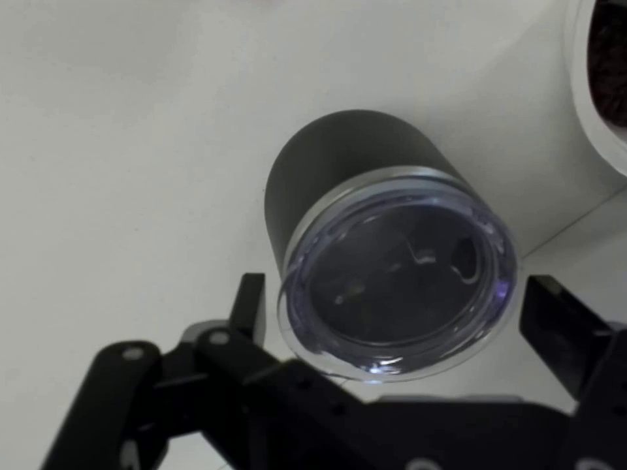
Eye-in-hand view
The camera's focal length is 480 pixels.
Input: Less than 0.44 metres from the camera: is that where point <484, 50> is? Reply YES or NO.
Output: YES
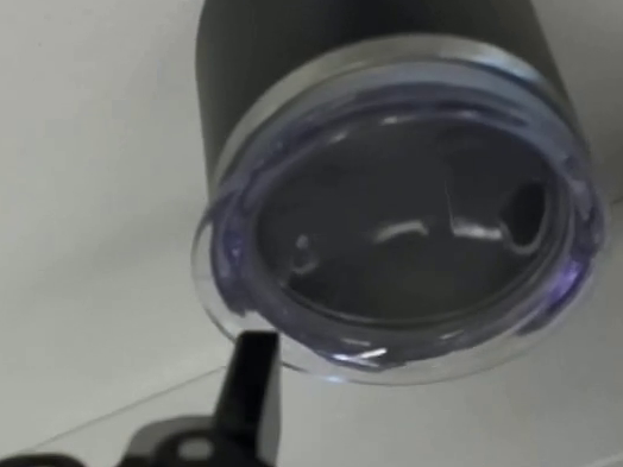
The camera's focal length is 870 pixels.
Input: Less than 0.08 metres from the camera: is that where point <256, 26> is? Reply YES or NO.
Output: NO
